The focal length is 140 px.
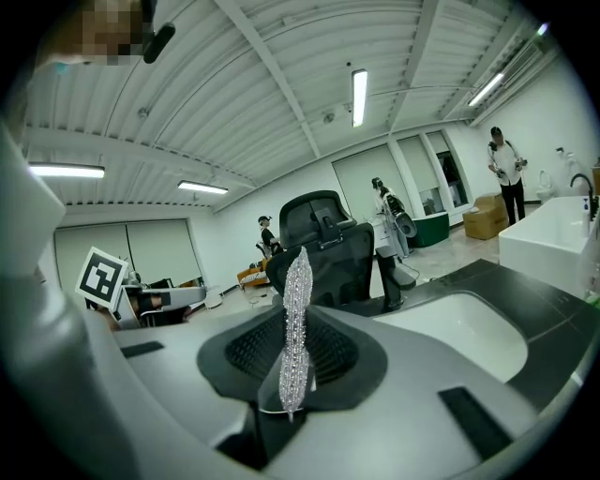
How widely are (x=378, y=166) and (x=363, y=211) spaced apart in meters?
1.219

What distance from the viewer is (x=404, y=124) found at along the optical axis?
2.378 m

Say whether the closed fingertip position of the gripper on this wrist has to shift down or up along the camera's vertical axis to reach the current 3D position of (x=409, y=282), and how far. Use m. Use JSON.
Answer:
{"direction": "down", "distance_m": 0.049}

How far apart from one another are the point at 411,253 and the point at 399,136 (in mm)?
2902

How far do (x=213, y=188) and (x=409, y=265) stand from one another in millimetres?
3983

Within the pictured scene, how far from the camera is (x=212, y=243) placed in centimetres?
400.6

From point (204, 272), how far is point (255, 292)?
168.7cm

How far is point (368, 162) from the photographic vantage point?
3098mm

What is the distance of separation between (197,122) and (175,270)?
11.492 feet

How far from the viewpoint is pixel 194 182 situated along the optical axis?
216.9cm

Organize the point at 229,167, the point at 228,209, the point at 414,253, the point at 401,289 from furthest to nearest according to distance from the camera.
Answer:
the point at 228,209 > the point at 229,167 > the point at 414,253 > the point at 401,289

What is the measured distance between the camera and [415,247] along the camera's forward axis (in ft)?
8.223

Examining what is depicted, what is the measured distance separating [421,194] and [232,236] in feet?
17.996

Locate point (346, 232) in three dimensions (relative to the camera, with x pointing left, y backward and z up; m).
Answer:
(-0.186, -0.542, 0.013)

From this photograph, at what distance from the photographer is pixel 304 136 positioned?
250.2 centimetres

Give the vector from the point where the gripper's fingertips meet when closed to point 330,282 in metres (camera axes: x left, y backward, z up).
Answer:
(-0.148, -0.506, -0.156)

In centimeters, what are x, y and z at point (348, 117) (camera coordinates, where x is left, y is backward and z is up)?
(-93.1, -214.7, 225.8)

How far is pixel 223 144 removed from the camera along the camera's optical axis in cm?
199.3

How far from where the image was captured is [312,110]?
71.36 inches

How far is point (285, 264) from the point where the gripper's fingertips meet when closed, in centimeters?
41.5

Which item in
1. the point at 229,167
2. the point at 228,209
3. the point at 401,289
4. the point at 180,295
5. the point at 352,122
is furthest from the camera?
the point at 228,209

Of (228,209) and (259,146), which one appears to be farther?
(228,209)

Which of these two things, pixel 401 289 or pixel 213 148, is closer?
pixel 401 289

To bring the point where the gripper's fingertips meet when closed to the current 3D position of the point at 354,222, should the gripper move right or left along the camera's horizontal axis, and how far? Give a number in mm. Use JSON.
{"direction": "right", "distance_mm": 245}

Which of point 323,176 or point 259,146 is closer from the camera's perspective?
point 259,146

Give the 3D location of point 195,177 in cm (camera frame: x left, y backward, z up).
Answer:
(214.8, -242.8, 121.7)

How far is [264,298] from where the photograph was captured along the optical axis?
109.88 inches
